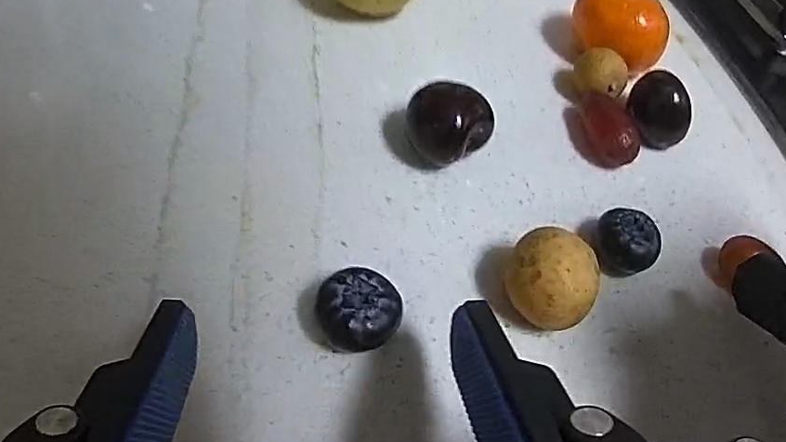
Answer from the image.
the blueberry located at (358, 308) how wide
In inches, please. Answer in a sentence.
Measured across, the blueberry located at (358, 308) comes to 0.8 inches.

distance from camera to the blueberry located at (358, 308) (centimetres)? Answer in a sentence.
In camera coordinates, the blueberry located at (358, 308) has a depth of 13.5 centimetres.

